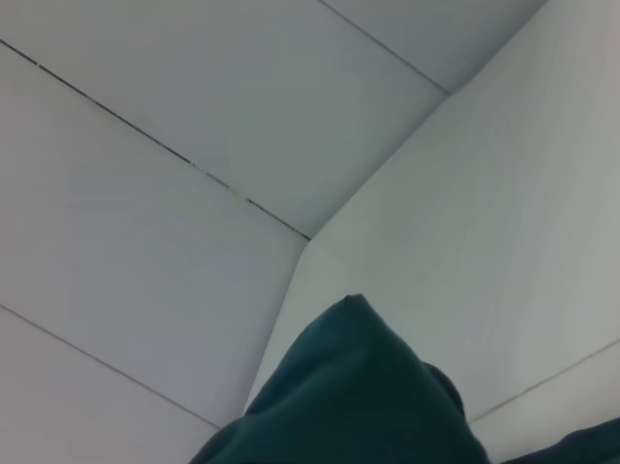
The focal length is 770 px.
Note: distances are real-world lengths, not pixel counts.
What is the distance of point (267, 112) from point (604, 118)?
60.9 cm

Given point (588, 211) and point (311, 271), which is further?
point (311, 271)

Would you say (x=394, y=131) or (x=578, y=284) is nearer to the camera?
(x=578, y=284)

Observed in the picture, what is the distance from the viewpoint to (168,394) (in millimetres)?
1061

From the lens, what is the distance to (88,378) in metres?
1.01

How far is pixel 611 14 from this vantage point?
0.73 metres

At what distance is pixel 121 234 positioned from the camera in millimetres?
1158

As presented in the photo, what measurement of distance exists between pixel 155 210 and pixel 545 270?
0.77m

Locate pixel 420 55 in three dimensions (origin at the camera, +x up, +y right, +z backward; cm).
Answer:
(22.9, 14.3, -100.7)

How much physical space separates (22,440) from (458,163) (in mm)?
614

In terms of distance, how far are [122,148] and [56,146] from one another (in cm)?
10.5

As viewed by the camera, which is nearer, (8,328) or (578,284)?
(578,284)

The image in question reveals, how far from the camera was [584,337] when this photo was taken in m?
0.47

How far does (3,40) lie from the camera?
1.17 meters

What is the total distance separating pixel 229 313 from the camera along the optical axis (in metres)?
1.18

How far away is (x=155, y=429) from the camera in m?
1.03

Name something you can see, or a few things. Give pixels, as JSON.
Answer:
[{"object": "raised peak", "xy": [360, 403]}]

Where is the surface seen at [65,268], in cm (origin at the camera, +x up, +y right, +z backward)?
(-5.2, -34.4, -108.3)
